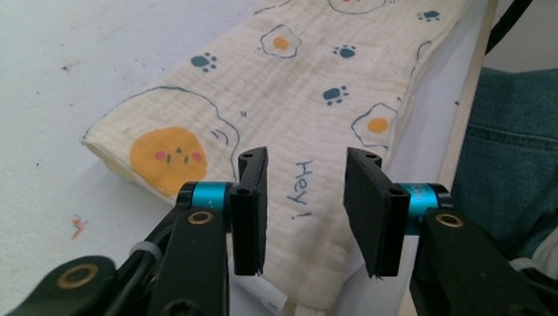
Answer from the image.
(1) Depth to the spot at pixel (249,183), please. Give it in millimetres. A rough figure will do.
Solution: 77 millimeters
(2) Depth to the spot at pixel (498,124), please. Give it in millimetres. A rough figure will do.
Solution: 274 millimeters
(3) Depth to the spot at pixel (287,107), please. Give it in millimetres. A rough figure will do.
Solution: 175 millimeters
